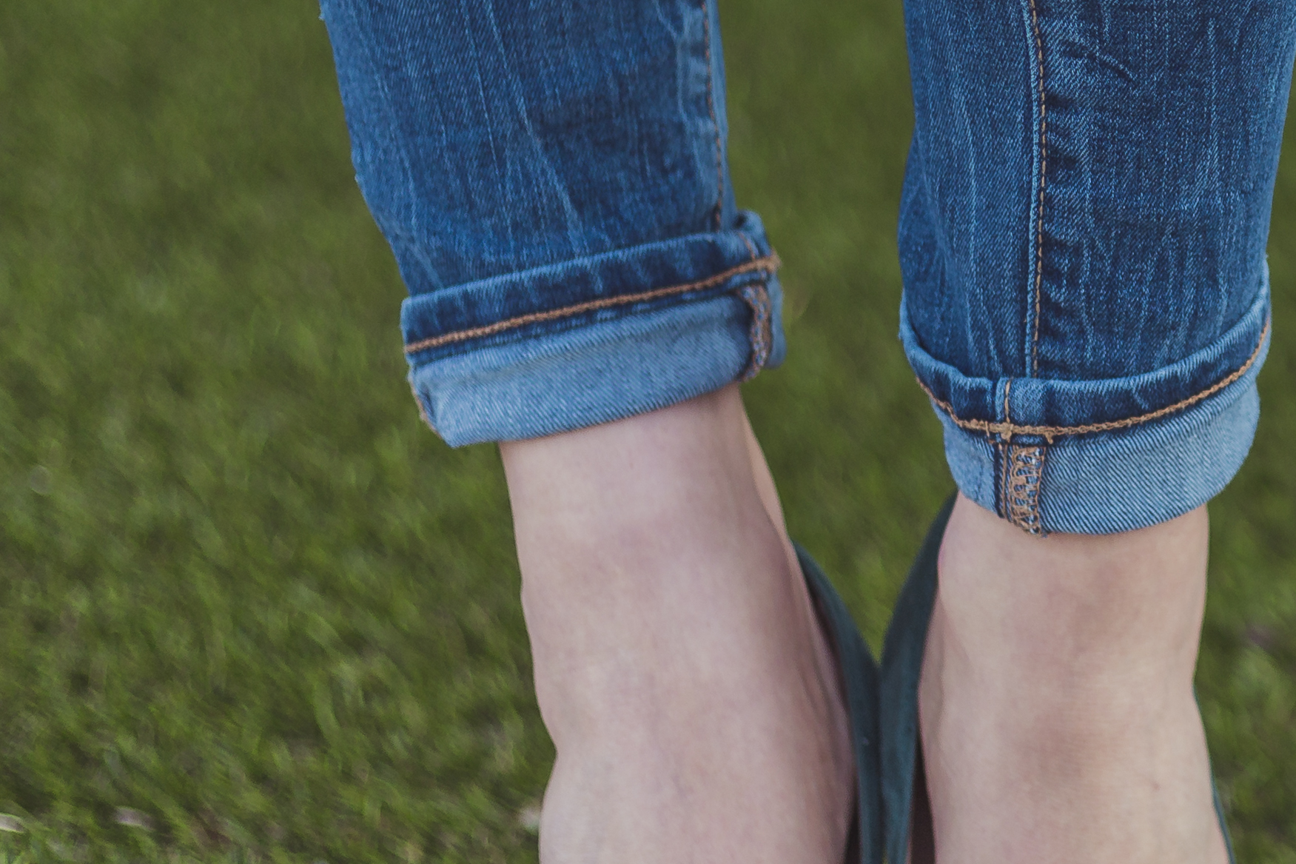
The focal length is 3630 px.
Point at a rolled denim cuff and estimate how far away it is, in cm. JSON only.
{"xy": [593, 337], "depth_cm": 89.4}
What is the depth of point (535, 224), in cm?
89.5
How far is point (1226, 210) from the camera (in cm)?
83.5
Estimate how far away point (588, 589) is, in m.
0.90
